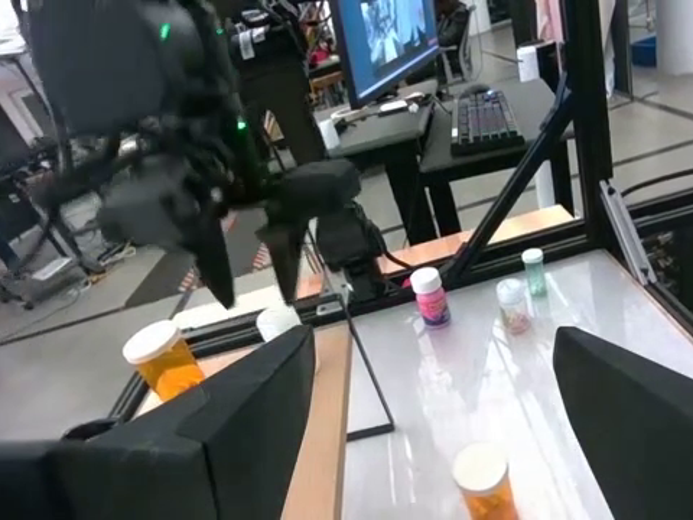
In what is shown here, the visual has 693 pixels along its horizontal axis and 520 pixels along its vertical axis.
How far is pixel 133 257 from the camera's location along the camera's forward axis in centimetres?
399.1

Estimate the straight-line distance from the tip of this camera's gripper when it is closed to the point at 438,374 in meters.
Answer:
0.466

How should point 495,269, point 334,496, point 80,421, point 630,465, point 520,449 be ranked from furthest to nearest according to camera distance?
1. point 80,421
2. point 495,269
3. point 520,449
4. point 334,496
5. point 630,465

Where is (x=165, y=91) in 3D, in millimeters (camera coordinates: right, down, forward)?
(-87, -82, 238)

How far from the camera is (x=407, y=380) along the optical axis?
559 mm

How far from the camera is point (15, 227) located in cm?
388.1

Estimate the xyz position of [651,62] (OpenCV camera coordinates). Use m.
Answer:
(2.542, -1.646, 3.638)

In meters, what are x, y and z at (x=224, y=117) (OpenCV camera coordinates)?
(-0.076, -0.090, 0.306)

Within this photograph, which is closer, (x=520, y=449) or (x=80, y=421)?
(x=520, y=449)

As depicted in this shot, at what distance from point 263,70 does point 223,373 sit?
1.642 ft

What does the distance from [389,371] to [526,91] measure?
39.10 inches

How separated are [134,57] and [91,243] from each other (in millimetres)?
4198

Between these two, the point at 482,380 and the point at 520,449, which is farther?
the point at 482,380

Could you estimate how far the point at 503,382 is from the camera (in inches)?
19.80

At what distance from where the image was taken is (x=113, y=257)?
3971 millimetres

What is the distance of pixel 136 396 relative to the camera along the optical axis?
2.353ft

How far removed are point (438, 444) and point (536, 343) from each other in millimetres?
175

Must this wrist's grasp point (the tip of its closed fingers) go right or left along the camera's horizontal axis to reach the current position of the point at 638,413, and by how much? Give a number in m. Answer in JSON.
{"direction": "right", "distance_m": 0.026}

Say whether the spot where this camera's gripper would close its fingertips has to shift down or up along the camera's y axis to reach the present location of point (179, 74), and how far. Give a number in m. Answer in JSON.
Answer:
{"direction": "up", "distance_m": 0.118}

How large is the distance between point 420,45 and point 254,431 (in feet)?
3.984

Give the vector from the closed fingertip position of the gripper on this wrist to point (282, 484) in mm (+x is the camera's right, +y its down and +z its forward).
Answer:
(-33, 21, -21)

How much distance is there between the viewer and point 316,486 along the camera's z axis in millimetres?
300

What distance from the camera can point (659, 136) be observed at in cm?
267.4

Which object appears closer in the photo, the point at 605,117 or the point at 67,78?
the point at 67,78

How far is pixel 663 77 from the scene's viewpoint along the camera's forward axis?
3.538m

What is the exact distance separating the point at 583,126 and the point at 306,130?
1.158 ft

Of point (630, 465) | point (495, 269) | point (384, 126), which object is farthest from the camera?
point (384, 126)
